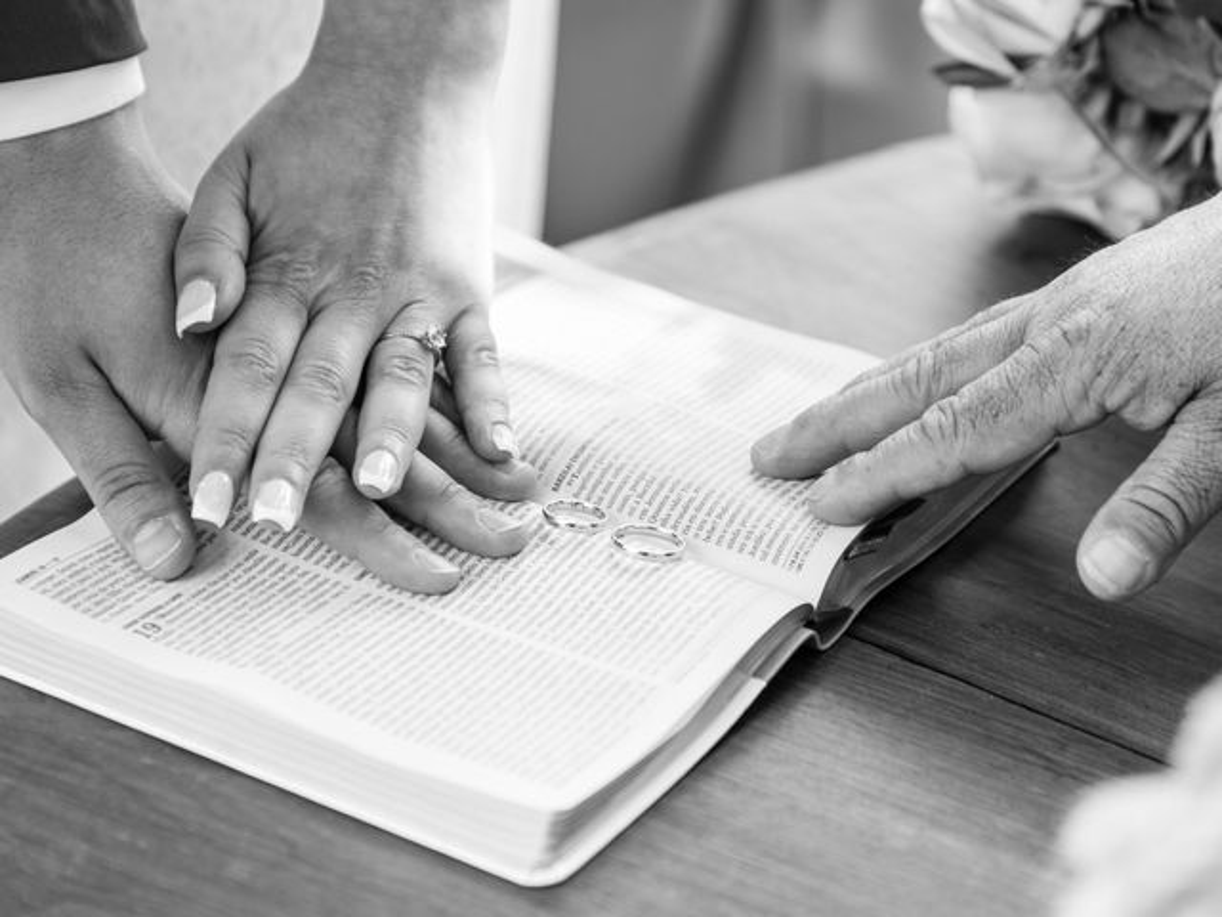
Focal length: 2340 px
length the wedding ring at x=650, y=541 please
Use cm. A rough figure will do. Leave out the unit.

2

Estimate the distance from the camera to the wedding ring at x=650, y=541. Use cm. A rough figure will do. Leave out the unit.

67

